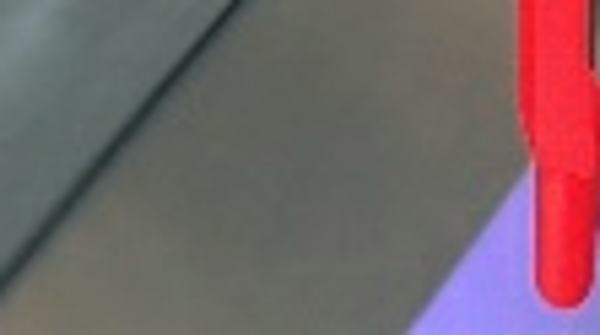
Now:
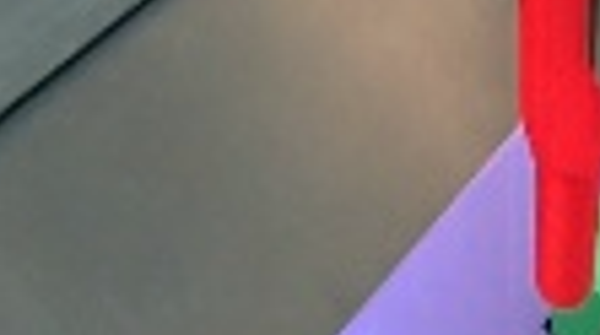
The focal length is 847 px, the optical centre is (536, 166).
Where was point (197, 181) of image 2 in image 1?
[309, 149]
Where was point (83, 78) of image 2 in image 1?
[208, 60]
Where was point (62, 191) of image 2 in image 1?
[198, 169]
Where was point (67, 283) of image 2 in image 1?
[208, 254]
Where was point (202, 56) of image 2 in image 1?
[307, 26]
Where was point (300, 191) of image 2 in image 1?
[399, 151]
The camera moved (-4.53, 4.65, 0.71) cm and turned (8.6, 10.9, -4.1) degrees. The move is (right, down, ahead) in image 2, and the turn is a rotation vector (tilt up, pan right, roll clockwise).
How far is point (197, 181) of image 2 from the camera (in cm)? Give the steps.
In image 1: (309, 149)
Lens distortion: small
With the camera's turn undone = (309, 149) rotated by (-8.6, -10.9, 4.1) degrees = (119, 257)
Parallax in x = 119 - 197 = -78 px
Pixels from centre = 119 - 536 = -417 px
Depth = (focal length * move right - pixels from centre * move ahead) / parallax = (847 * (-4.53) - (-417) * 0.71) / (-78) = (-3836.91 - (-296.07)) / (-78) = -3540.84 / (-78) = 45.4 cm
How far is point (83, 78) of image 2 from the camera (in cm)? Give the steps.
In image 1: (208, 60)
Lens distortion: small, but non-square pixels can throw off triangulation
Depth: about 48.4 cm
